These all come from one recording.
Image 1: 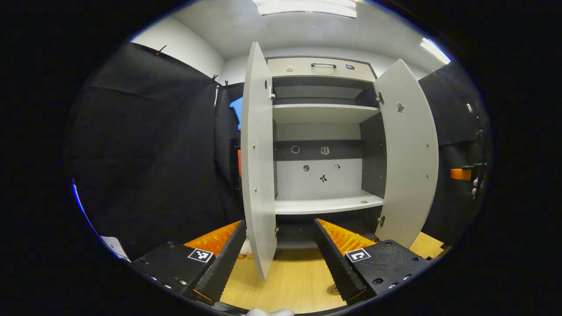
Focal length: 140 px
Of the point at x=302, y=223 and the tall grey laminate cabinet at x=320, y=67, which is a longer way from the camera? the point at x=302, y=223
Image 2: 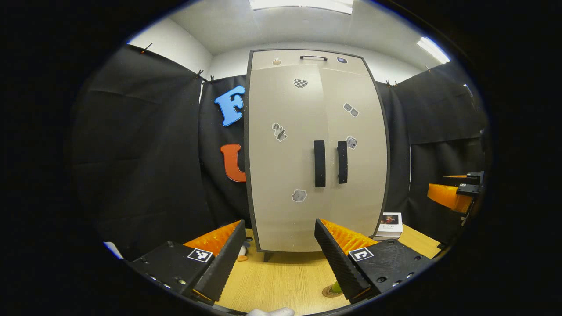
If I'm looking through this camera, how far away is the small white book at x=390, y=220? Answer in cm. 53.2 centimeters
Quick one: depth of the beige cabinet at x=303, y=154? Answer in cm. 40.4 centimeters
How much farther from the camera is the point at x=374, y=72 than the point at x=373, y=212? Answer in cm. 50.4 centimeters
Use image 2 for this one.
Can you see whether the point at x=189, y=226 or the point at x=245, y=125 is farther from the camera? the point at x=189, y=226
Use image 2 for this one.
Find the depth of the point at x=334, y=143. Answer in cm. 40.1 centimeters
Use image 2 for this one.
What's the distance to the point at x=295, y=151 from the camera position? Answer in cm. 40.6 centimeters
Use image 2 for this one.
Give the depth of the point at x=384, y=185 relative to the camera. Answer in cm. 40.3 centimeters
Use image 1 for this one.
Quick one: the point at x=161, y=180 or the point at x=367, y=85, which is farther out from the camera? the point at x=161, y=180
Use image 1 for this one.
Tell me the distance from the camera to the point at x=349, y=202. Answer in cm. 51.9 centimeters
